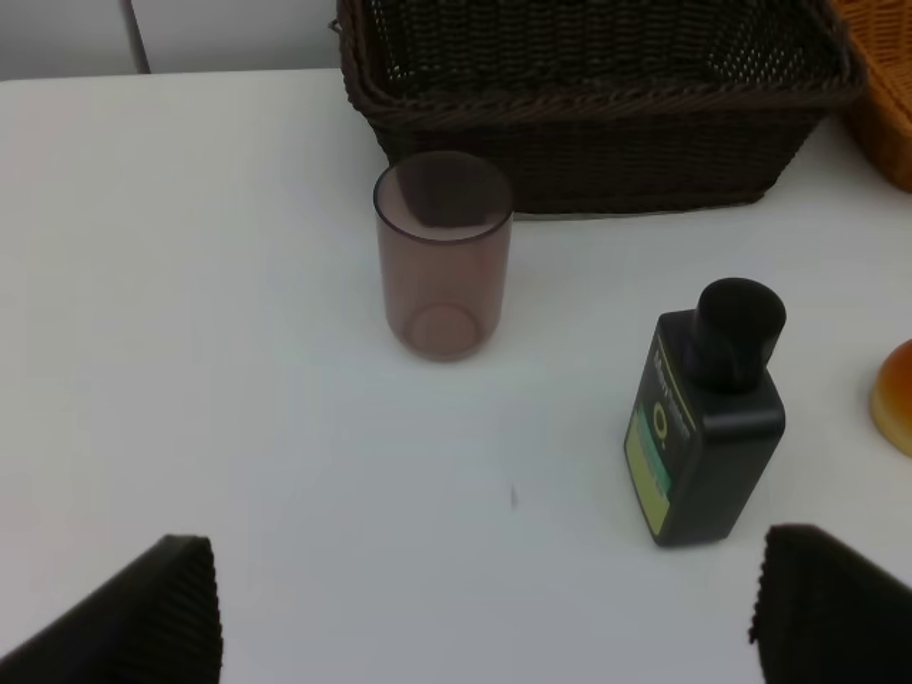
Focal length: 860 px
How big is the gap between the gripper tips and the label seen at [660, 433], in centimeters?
26.5
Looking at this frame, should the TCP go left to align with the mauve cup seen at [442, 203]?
Yes.
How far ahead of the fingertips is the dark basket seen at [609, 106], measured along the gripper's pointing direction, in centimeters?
37.4
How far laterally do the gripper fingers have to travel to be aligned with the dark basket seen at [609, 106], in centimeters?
7.7 right
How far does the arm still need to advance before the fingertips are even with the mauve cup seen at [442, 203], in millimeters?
329
